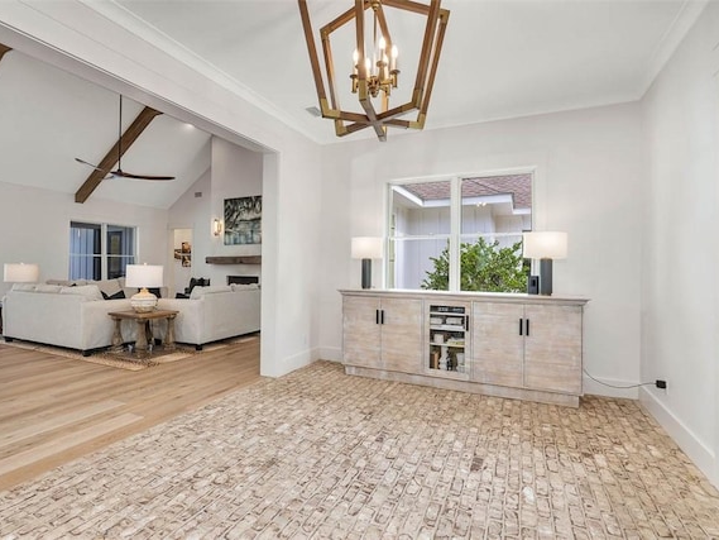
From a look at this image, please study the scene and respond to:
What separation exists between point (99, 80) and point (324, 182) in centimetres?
260

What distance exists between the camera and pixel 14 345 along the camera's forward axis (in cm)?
527

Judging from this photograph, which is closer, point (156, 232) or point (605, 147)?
point (605, 147)

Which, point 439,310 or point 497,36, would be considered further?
point 439,310

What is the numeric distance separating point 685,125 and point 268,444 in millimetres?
3403

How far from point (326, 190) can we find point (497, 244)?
2.13 metres

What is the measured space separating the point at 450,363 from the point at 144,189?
8.98 metres

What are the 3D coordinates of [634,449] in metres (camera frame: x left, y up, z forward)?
(-1.75, -1.14, 2.44)

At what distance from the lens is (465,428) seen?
276 centimetres

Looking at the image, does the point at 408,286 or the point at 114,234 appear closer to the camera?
the point at 408,286

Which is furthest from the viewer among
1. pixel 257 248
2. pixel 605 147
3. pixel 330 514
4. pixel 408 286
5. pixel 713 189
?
pixel 257 248

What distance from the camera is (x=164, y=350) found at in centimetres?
508

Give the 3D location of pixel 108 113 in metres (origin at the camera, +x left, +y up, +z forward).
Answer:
(4.72, 2.94, 7.10)

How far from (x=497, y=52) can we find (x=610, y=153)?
61.3 inches

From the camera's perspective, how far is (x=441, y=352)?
372 cm

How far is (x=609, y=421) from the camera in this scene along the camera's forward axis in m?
2.91

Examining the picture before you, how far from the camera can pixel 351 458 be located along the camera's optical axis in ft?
7.51

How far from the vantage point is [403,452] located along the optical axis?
238cm

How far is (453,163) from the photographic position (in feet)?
13.6

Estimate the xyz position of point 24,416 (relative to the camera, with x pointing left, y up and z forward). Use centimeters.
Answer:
(252, -110, 284)

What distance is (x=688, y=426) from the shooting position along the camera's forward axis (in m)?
2.40

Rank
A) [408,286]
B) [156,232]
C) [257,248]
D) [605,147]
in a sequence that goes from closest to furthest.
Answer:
[605,147]
[408,286]
[257,248]
[156,232]

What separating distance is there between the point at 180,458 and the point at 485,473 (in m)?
1.77
